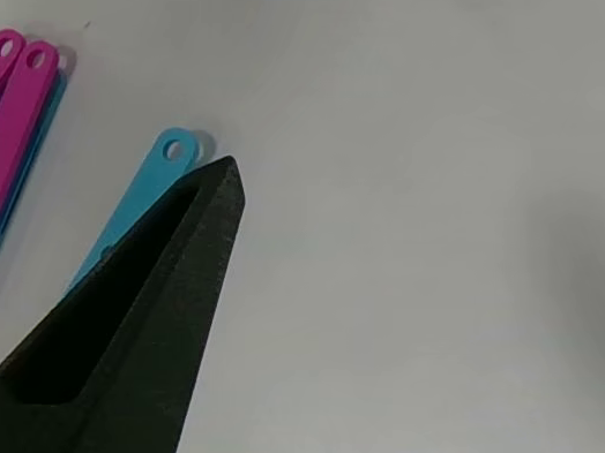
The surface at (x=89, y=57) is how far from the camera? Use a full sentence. The depth of the surface at (x=89, y=57) is 37.8 centimetres.
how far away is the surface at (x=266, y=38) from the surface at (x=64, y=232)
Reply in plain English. Straight-line distance, the surface at (x=64, y=232) to the surface at (x=266, y=38): 12.2 centimetres.
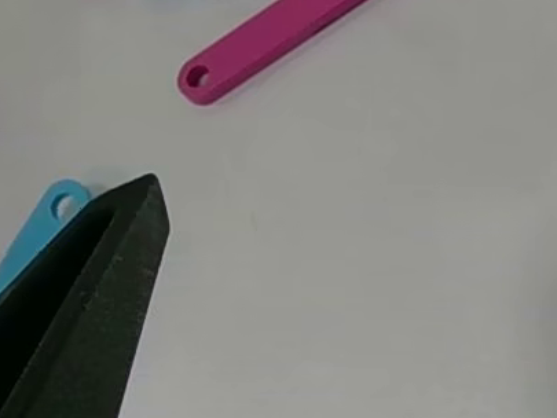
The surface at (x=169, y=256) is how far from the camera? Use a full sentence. The depth of the surface at (x=169, y=256) is 32.4 centimetres.
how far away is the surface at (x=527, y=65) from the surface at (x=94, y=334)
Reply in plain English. Straight-line distance, the surface at (x=94, y=334) to the surface at (x=527, y=65): 22.6 centimetres.
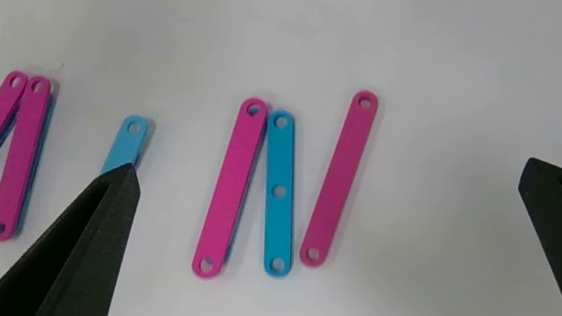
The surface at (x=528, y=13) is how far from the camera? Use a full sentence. The depth of the surface at (x=528, y=13) is 36.2 centimetres.
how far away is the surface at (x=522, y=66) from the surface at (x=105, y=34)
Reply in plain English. Straight-line distance, the surface at (x=105, y=34) to the surface at (x=522, y=66): 31.7 centimetres.
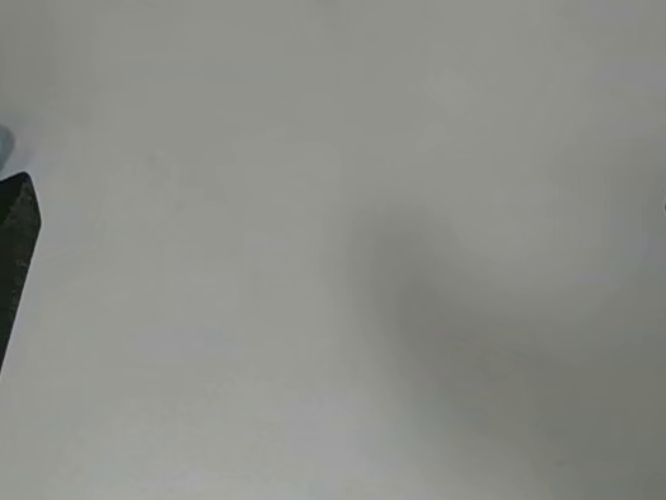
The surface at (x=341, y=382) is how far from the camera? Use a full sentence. The depth of the surface at (x=341, y=382) is 27.0 centimetres.
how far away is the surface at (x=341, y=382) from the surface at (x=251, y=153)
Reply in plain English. Straight-line distance, the surface at (x=251, y=153) to the surface at (x=341, y=382): 8.7 centimetres.
